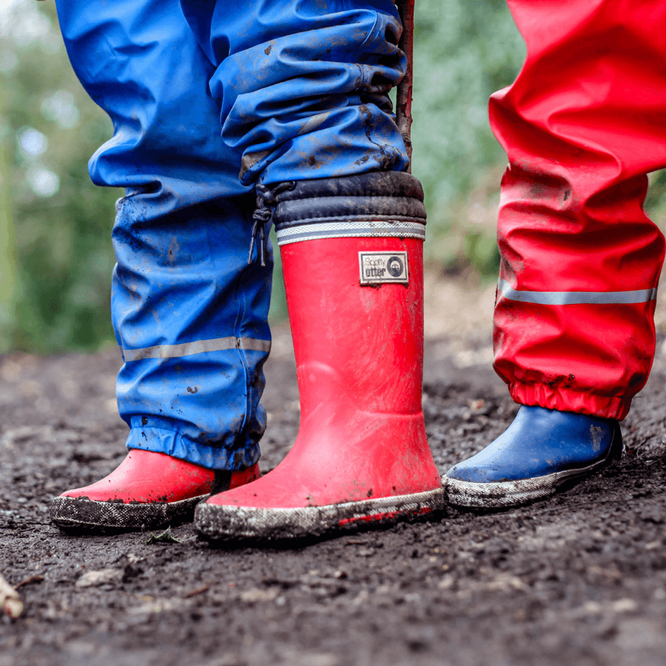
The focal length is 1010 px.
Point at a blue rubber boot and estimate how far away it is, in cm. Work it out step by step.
Pixel: (534, 458)
Edges: (447, 491), (618, 426)
Size in pixels = √((618 − 447)² + (491 − 426)²) = 183 px
Real size ≈ 14.0 cm
Depth = focal length × real size / size in pixels = 1010 × 14.0 / 183 = 77.3 cm
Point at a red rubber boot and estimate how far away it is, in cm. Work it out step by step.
Pixel: (344, 401)
Edges: (314, 534), (381, 238)
Size in pixels = √((381 − 314)² + (534 − 238)²) = 303 px
Real size ≈ 22.1 cm
Depth = focal length × real size / size in pixels = 1010 × 22.1 / 303 = 73.7 cm
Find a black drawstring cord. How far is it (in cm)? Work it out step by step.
Pixel: (265, 216)
Edges: (250, 263), (280, 182)
Size in pixels = √((280 − 250)² + (263 − 182)²) = 86 px
Real size ≈ 6.4 cm
Depth = focal length × real size / size in pixels = 1010 × 6.4 / 86 = 75.2 cm
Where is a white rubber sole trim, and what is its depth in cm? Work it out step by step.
Pixel: (310, 517)
Edges: (196, 527), (442, 506)
Size in pixels = √((442 − 196)² + (527 − 506)²) = 247 px
Real size ≈ 17.0 cm
Depth = focal length × real size / size in pixels = 1010 × 17.0 / 247 = 69.5 cm
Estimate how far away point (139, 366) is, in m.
0.860
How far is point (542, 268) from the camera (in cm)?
78.9
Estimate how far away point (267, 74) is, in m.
0.717
